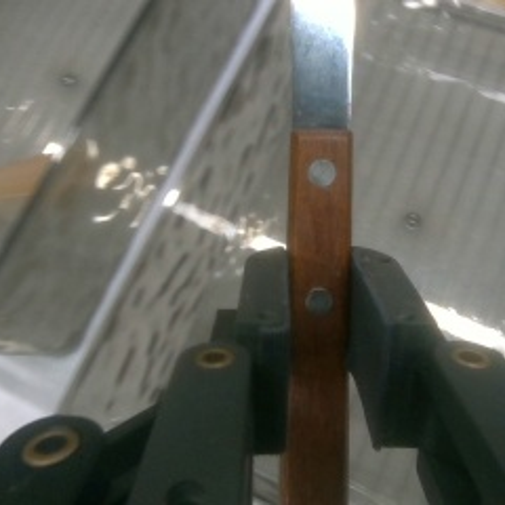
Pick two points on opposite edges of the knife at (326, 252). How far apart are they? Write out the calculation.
Physical span ~ 1.1 cm
Edge pixels: (288, 251), (349, 253)
Span in pixels = sqrt((349 - 288)**2 + (253 - 251)**2) = 61 px
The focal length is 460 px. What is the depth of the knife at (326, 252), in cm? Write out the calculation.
Depth = focal length * physical span / span in pixels = 460 * 1.1 / 61 = 8.3 cm
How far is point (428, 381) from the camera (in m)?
0.066
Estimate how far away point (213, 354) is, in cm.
6.7
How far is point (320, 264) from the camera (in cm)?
8.5
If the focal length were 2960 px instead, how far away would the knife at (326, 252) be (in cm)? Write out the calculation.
Depth = focal length * physical span / span in pixels = 2960 * 1.1 / 61 = 53.4 cm
